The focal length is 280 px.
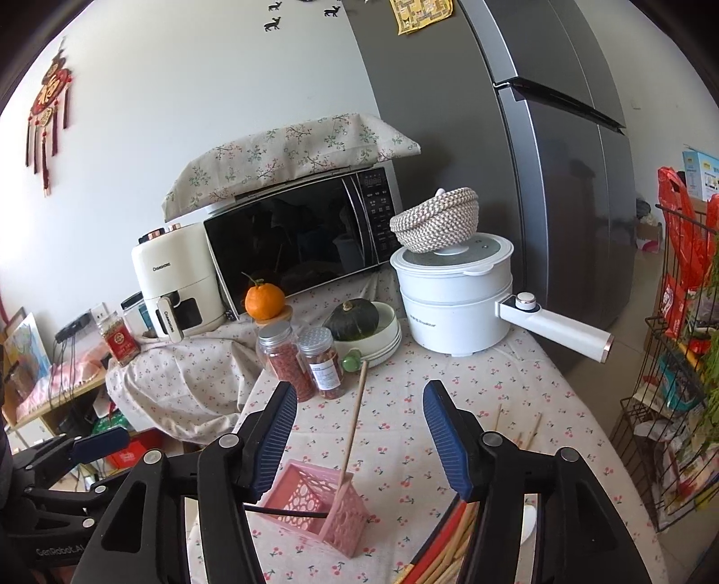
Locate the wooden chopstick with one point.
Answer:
[353,426]

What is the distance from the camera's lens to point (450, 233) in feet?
1.396

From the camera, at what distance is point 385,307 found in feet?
1.855

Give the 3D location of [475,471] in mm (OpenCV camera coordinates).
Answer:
(32, 44, 64)

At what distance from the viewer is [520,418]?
0.329 m

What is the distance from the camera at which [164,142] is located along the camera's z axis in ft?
2.013

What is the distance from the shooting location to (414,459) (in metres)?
0.327

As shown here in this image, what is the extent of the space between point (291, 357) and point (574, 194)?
0.683 meters

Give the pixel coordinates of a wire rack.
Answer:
(674, 404)

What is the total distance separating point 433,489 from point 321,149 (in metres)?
0.646

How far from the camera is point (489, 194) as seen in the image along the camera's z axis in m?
0.547

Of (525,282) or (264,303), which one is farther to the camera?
(525,282)

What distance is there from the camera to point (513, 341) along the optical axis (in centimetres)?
47.5

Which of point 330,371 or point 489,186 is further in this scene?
point 489,186

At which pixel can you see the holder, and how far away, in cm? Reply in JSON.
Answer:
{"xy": [317, 507], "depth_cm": 27.6}

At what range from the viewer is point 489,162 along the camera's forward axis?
0.498m

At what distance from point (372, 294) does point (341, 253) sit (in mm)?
151

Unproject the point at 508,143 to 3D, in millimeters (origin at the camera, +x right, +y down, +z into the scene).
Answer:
(297, -351, 424)

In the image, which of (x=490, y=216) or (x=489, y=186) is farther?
(x=490, y=216)

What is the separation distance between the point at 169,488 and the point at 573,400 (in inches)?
18.24
